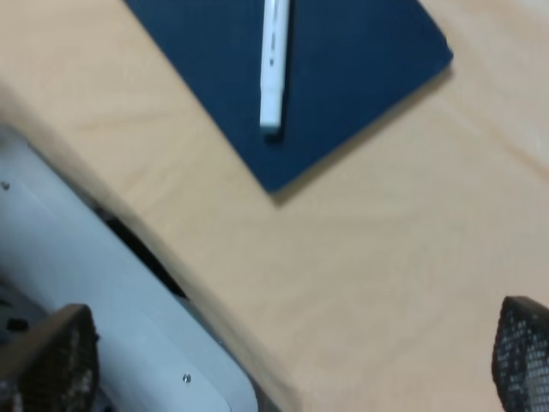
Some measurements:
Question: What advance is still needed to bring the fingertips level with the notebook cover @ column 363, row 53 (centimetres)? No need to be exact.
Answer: 26 centimetres

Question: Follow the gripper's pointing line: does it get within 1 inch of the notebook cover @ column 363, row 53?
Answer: Nope

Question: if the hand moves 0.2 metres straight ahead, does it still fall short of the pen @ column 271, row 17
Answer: Yep

